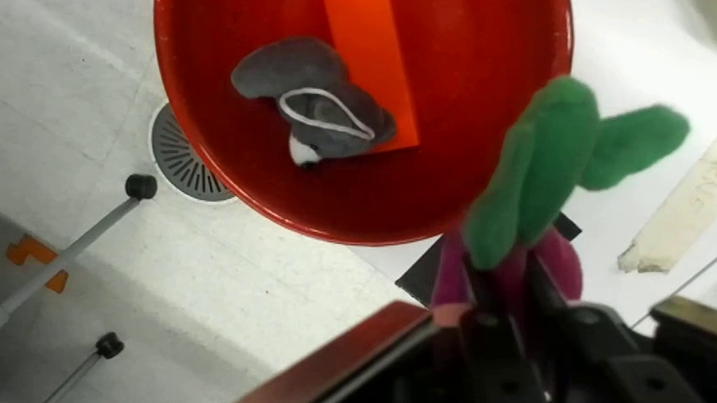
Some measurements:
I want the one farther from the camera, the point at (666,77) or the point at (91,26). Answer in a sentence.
Given the point at (666,77) and the point at (91,26), the farther one from the lens is the point at (91,26).
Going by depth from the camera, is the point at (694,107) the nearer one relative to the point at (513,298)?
No
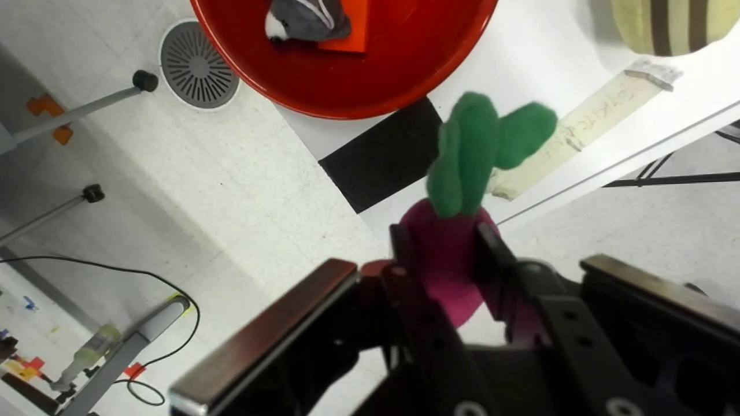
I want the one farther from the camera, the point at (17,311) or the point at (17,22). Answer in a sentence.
Given the point at (17,311) and the point at (17,22), the farther one from the lens is the point at (17,311).
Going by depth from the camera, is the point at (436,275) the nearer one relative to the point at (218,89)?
Yes
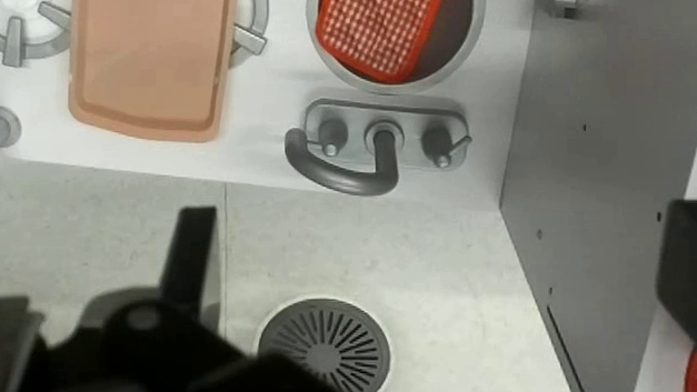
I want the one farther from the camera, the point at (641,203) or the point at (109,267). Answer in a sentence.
Given the point at (641,203) and the point at (109,267), the farther one from the lens is the point at (109,267).
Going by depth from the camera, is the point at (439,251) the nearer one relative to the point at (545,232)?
No
